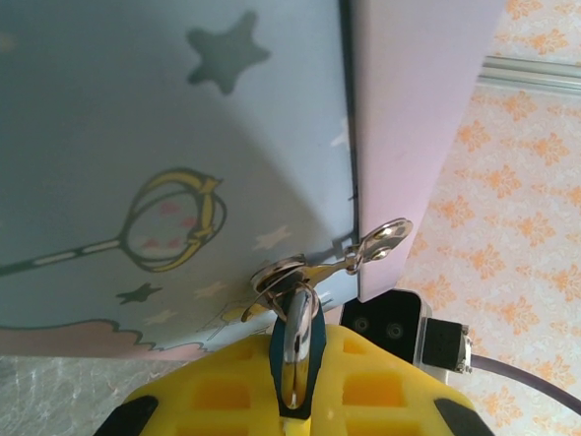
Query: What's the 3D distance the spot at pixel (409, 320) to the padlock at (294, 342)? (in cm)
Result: 14.4
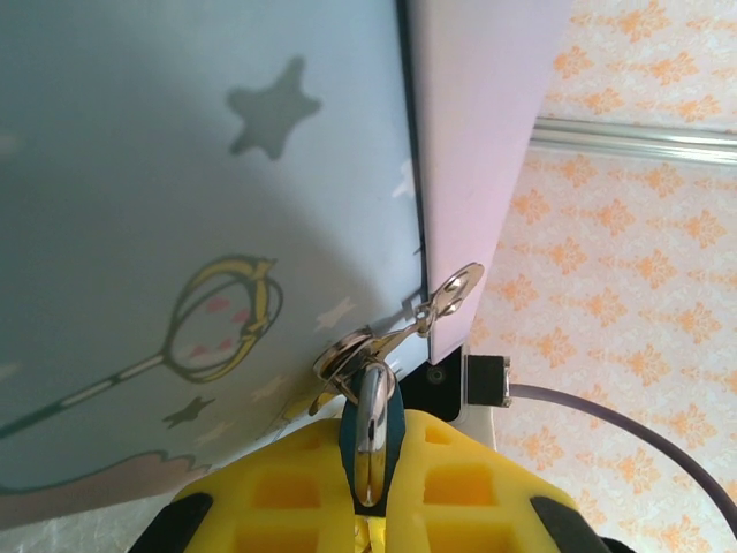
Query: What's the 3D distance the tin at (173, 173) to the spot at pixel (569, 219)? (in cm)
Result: 74.4
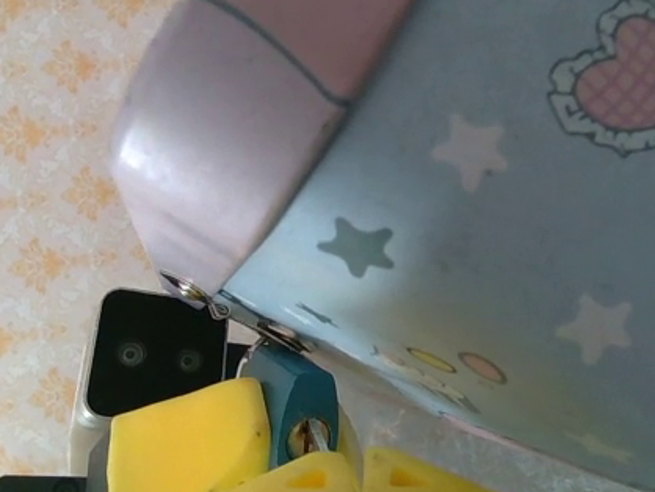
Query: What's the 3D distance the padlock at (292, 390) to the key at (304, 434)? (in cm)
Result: 0.8
